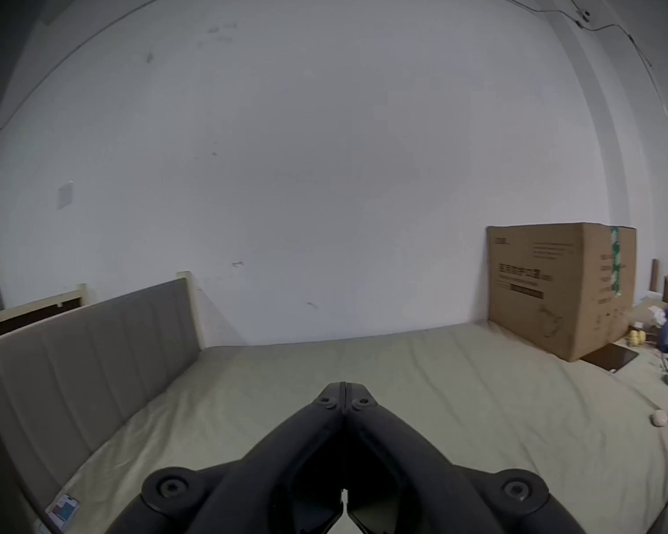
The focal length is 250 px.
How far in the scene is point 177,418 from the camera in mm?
548

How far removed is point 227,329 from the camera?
45.15 inches

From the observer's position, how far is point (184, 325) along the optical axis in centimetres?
98.3

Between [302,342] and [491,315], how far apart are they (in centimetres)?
98.7

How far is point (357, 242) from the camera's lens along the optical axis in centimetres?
113.2

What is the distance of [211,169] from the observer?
3.521 ft

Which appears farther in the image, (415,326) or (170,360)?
(415,326)

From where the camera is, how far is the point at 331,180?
110.0cm

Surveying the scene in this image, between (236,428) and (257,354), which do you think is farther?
(257,354)

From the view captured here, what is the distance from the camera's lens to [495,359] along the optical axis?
29.26 inches

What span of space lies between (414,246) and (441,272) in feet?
0.63

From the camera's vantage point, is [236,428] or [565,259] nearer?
[236,428]

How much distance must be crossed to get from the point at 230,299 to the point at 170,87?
1.28 m

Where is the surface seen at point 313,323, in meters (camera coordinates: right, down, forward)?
(-0.098, 0.265, 1.159)

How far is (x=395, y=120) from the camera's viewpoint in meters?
1.08

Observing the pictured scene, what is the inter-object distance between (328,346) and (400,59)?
1526mm

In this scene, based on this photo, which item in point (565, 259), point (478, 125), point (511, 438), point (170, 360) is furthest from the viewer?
point (478, 125)

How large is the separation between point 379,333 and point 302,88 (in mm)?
1283

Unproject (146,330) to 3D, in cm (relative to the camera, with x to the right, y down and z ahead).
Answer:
(-66.2, 21.6, 70.7)

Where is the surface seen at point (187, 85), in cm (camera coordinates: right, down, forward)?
(-83.0, -102.0, 101.1)

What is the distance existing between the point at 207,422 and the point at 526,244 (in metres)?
1.32

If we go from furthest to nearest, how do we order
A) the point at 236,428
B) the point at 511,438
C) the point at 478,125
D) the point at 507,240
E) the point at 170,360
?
1. the point at 478,125
2. the point at 507,240
3. the point at 170,360
4. the point at 236,428
5. the point at 511,438

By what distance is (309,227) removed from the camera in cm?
111.8
